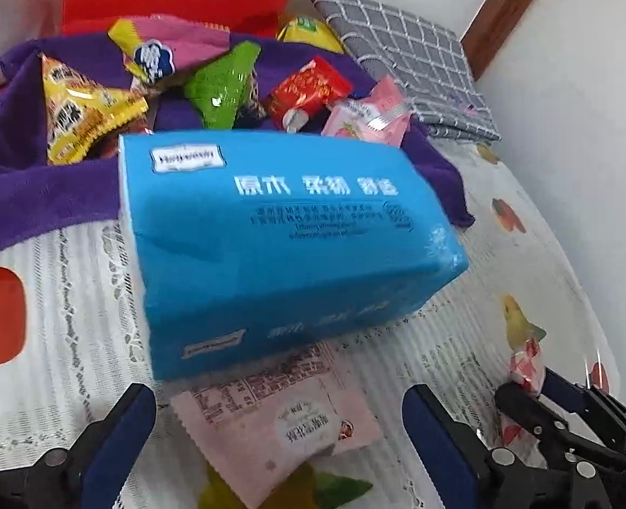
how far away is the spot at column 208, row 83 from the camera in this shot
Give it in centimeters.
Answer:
18.3 centimeters.
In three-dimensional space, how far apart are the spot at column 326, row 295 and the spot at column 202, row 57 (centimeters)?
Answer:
My estimate is 17.0 centimeters.
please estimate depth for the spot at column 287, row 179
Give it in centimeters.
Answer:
It's roughly 12.6 centimeters from the lens.
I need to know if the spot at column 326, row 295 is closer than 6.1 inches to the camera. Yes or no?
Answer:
yes
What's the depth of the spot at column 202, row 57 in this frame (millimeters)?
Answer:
Its depth is about 177 millimeters.
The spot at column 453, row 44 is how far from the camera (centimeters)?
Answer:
Somewhere near 49.1 centimeters.
